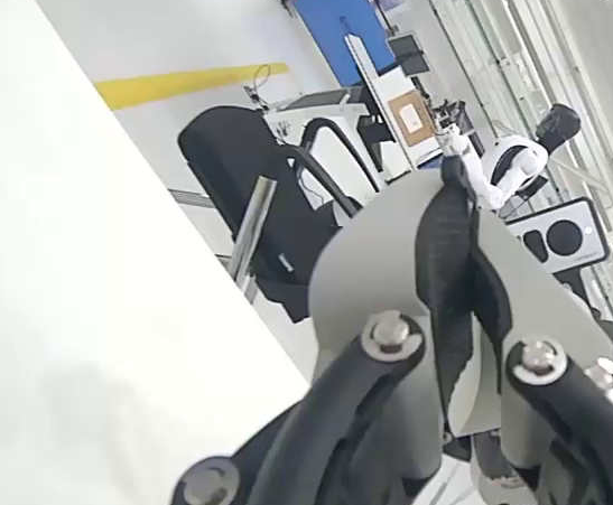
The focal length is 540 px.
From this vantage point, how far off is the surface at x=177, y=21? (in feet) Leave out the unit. 9.7
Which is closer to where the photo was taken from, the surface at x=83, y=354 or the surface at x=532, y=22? surface at x=83, y=354
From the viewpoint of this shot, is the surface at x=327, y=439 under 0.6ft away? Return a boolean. true
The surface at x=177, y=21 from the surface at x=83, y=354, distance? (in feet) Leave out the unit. 9.7
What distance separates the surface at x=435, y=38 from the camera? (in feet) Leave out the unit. 18.2
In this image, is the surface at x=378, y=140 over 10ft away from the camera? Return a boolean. false
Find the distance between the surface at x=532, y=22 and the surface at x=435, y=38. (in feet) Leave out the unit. 3.5
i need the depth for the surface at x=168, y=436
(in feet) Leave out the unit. 1.2
